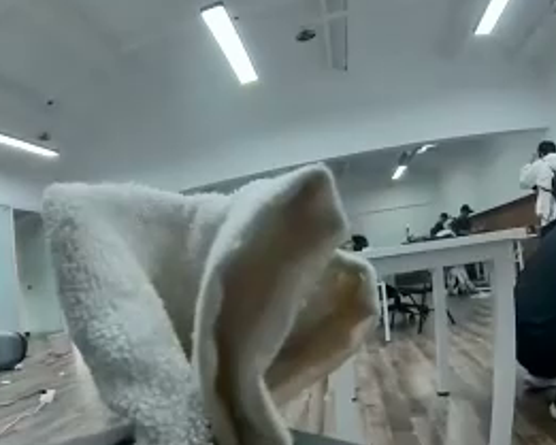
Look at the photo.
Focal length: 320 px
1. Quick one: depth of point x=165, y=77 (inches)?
166.1 in
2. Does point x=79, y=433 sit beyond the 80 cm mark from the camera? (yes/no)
yes
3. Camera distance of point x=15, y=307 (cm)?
376.6 cm
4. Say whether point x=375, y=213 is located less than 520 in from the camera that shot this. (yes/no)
yes
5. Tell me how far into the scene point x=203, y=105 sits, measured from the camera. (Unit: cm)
478.4 cm
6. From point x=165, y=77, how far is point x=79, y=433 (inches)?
173.3 in
